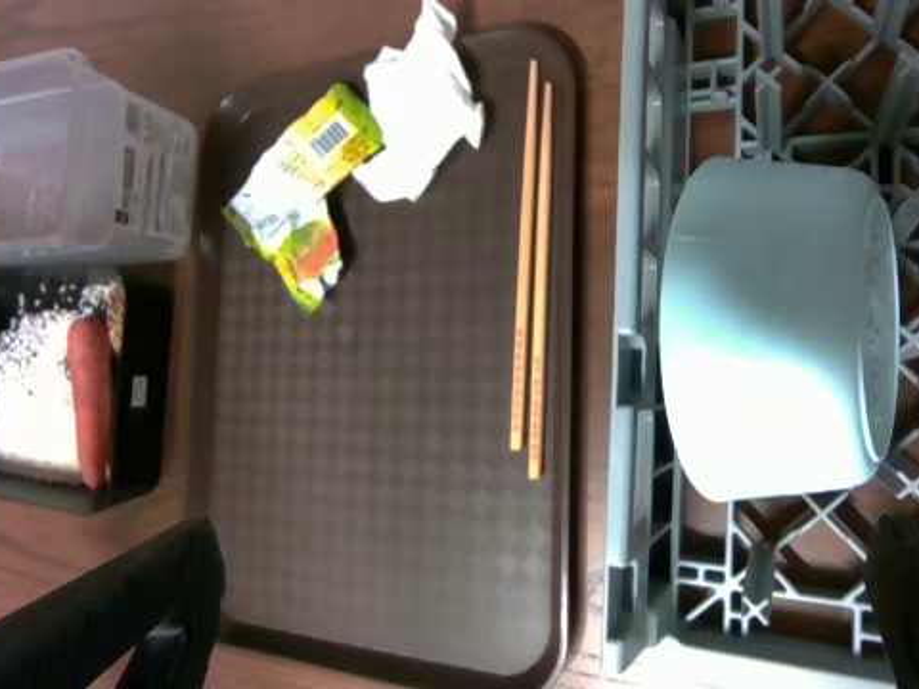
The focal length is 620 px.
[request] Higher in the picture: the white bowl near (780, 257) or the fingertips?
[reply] the white bowl near (780, 257)
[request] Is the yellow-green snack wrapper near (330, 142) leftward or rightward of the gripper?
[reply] left
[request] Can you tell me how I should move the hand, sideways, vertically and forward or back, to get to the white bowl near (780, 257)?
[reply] 0.06m right, 0.02m up, 0.09m forward
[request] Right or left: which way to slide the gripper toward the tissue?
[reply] left
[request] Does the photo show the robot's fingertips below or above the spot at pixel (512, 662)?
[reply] above
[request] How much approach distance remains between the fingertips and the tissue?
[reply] 0.35m
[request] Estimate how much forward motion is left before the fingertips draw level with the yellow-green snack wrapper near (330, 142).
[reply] 0.36m
